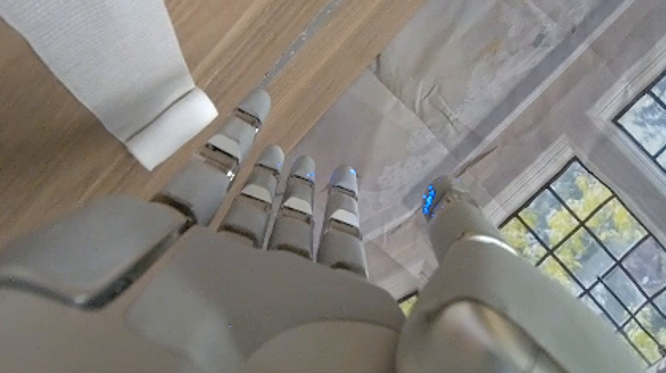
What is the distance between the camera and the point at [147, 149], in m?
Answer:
0.204 metres
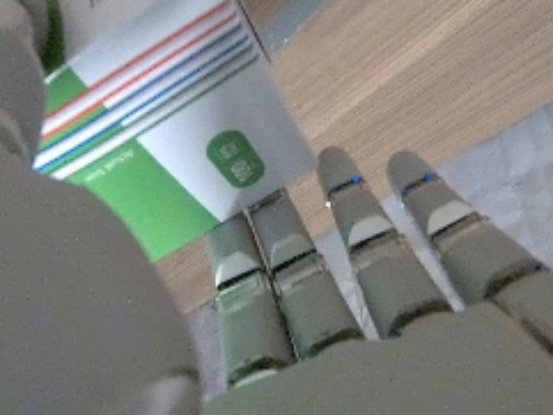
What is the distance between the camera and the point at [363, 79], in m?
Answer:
0.336 metres
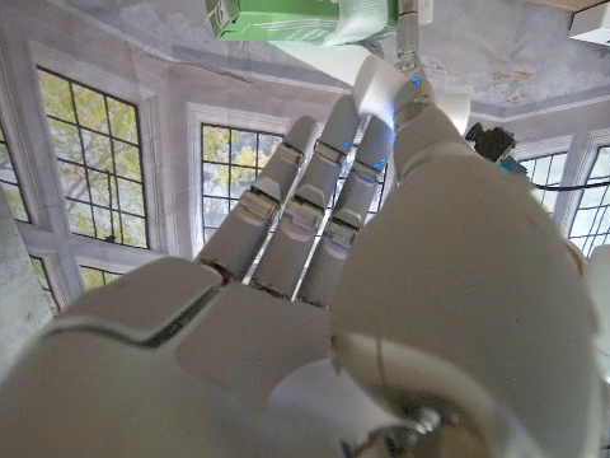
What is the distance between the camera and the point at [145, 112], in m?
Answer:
0.576 metres
